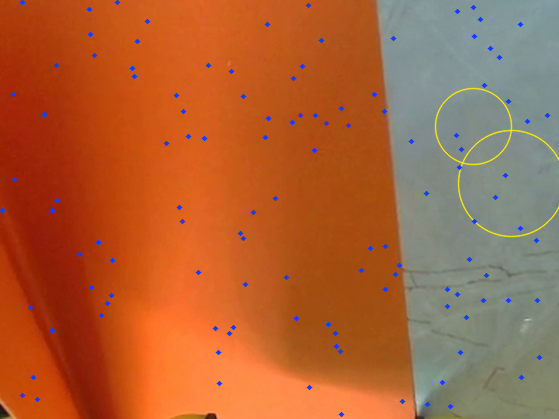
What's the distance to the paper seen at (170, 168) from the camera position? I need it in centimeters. Approx. 9.5 centimeters
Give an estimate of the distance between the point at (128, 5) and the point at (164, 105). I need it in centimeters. Approx. 1.5 centimeters
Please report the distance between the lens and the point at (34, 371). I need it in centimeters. Approx. 12.3 centimeters
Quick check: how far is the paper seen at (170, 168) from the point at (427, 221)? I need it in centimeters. Approx. 4.4 centimeters
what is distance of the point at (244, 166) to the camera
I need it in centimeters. Approx. 8.7 centimeters
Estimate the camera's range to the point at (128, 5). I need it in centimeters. Approx. 8.6 centimeters
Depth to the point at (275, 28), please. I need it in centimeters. Approx. 7.5 centimeters
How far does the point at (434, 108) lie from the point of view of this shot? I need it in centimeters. Approx. 6.7 centimeters
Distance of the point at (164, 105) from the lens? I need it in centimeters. Approx. 9.0 centimeters
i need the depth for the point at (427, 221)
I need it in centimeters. Approx. 7.4 centimeters
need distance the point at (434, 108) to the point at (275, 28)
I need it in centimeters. Approx. 2.3 centimeters
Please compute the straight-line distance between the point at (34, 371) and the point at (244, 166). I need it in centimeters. Approx. 7.3 centimeters
